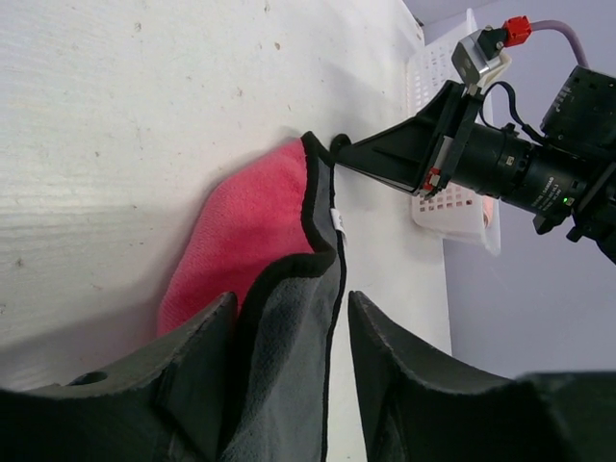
Question: How far would I have to move to get from the surface at [322, 434] to the surface at [532, 137] in a straight line, in cm? Number only.
Answer: 29.5

Question: Distance of the surface at [288, 77] from the lens, in cm? Number only.
Answer: 30.1

Question: What's the distance to the surface at [192, 65] from the camera position, in cm? Number only.
Answer: 21.4

Question: Along the viewing direction, how far away is the surface at [322, 434], in cm? Number only.
Answer: 29.8

Question: How far from the surface at [218, 408] is the surface at [501, 143], in cm? Number only.
Answer: 29.6

Question: Estimate the camera's range to the surface at [218, 408]. [cm] Number only.
Answer: 11.1

Question: In this picture, how far from the camera is the surface at [501, 143], in cm? Number only.
Answer: 30.7

Question: What's the camera's distance to the surface at [532, 137], in cm? Number only.
Answer: 30.4

